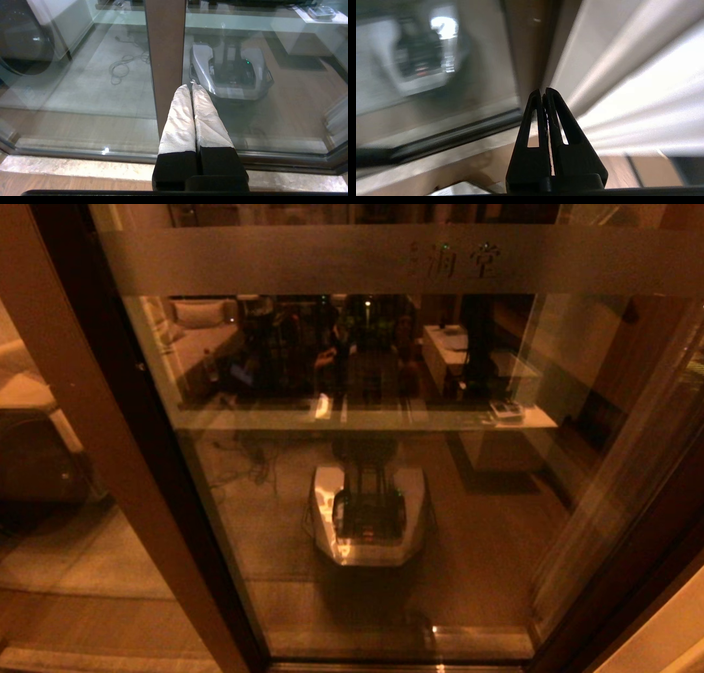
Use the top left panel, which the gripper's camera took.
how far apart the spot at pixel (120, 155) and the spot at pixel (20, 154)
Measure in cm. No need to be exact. That's roughly 45 cm.
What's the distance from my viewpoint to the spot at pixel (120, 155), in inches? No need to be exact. Roughly 29 in from the viewpoint.
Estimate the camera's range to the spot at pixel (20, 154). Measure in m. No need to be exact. Roughly 0.77 m from the viewpoint.
